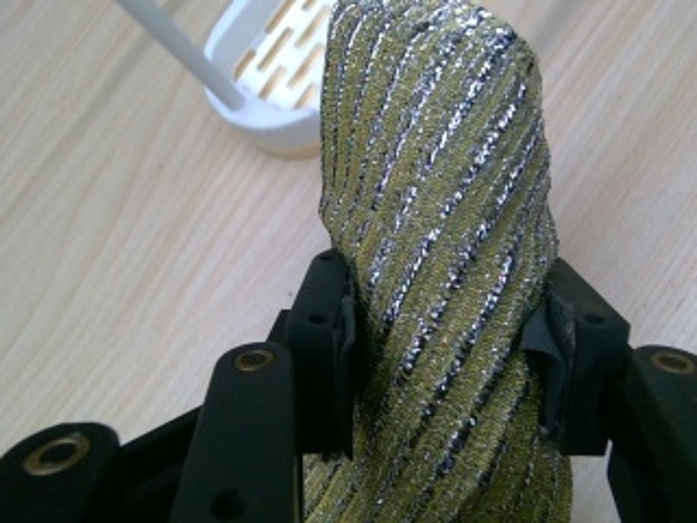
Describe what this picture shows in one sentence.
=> A black robot gripper holds a glittery green-and-silver scouring sponge above a light wood-grain surface, with a white slotted rack behind it.
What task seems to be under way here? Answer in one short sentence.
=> The gripper seems to be moving a scouring sponge to or from a white rack.
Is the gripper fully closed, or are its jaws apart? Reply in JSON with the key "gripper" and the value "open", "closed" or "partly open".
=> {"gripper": "partly open"}
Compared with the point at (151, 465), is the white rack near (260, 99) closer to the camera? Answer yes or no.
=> no
